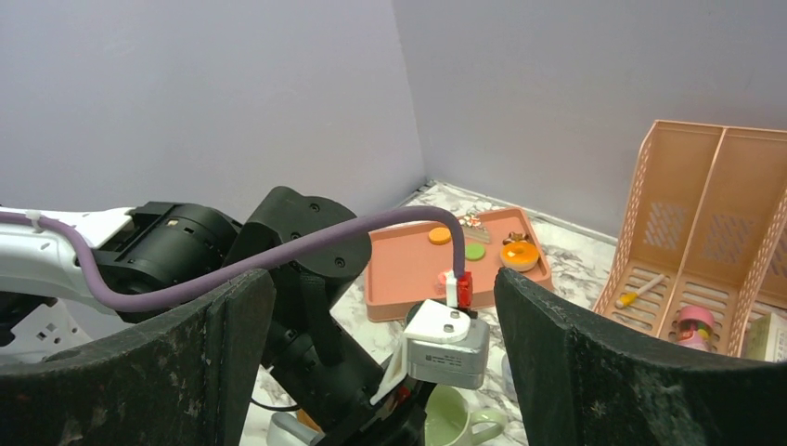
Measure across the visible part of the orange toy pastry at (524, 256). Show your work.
Physical span ≈ 6.7 cm
Endpoints: (500, 256), (538, 256)
Span in pixels = 538 - 500 = 38 px
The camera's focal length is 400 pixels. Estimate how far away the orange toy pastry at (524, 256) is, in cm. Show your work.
Depth = focal length × physical span / span in pixels = 400 × 6.7 / 38 = 70.5 cm
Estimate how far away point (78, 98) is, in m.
0.569
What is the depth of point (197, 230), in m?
0.265
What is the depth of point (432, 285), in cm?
75.6
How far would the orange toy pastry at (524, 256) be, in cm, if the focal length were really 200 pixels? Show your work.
Depth = focal length × physical span / span in pixels = 200 × 6.7 / 38 = 35.3 cm
